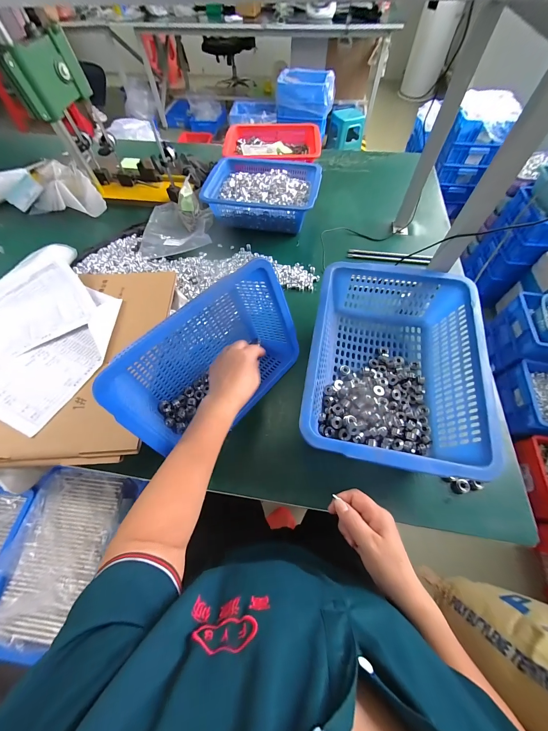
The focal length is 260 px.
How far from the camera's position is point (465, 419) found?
1.300 feet

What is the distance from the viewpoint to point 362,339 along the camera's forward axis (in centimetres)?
55.9

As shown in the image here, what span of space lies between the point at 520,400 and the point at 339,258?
110.0cm

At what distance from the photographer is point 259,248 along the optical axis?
0.748 metres

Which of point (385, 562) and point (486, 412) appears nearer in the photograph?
point (385, 562)

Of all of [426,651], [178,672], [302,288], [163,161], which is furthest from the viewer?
[163,161]

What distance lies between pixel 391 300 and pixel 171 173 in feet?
2.511

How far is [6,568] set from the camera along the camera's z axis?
660mm

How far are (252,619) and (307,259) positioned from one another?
75.1 cm

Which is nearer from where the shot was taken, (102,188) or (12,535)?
(12,535)

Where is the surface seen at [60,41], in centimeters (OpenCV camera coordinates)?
(-51.8, -78.6, 63.0)

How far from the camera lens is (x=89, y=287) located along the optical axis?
0.583 metres

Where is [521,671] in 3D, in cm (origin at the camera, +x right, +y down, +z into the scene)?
(57.6, 71.1, 60.5)

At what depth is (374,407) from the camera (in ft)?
1.464

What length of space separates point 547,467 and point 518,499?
89.6 centimetres

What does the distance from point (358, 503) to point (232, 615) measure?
19.2 centimetres

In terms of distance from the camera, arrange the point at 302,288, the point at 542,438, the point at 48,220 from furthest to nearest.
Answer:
the point at 542,438 → the point at 48,220 → the point at 302,288

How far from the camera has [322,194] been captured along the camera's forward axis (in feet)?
2.851

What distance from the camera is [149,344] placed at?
34.9cm

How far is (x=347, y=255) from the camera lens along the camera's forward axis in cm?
70.5

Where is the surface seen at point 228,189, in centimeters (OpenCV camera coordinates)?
(-13.4, -51.4, 76.1)

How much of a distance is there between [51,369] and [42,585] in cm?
59.8
